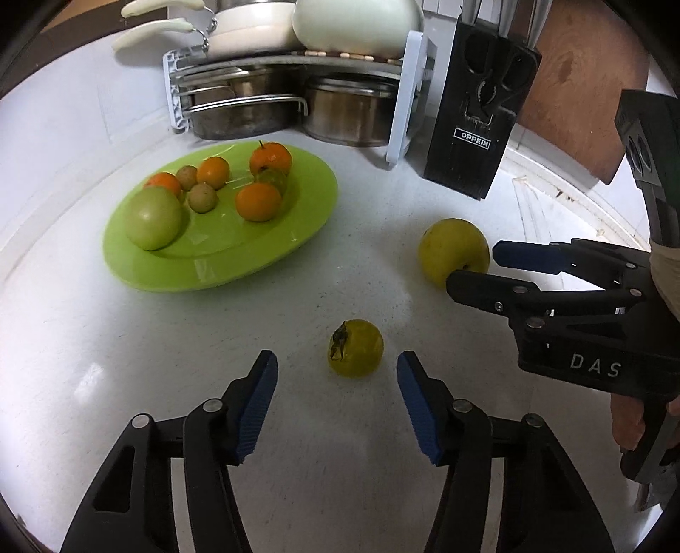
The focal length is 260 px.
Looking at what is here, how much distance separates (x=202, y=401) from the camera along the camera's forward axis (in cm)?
12.0

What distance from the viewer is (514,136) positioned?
31.8cm

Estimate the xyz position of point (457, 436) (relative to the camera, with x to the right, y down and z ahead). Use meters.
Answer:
(0.035, 0.043, 0.061)

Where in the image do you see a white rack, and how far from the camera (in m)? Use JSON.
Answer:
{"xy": [404, 98], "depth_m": 0.201}

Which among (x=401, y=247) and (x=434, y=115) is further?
(x=434, y=115)

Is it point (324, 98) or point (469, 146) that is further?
point (324, 98)

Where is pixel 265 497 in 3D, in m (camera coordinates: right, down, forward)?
(-0.035, 0.103, 0.093)

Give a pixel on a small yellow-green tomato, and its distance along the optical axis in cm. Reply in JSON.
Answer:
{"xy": [356, 348], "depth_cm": 12.2}

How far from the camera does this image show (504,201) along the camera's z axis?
0.918ft

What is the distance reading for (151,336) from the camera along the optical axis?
137 mm

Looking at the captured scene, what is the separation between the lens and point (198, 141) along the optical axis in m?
0.330

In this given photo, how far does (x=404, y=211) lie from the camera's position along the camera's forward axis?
23.4cm

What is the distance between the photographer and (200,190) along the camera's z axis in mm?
191

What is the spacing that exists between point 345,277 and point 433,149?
19.6cm

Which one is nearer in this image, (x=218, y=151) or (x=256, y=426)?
(x=256, y=426)

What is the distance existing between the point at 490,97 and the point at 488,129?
0.039 m

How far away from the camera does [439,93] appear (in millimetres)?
334

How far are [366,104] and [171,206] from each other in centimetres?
25.7

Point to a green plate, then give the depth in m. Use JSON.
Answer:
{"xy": [298, 230], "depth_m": 0.181}

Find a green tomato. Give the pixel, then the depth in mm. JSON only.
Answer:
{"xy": [154, 218], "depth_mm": 149}

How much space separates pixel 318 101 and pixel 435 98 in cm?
22.5

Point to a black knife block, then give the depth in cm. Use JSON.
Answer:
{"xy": [476, 123], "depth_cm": 21.0}
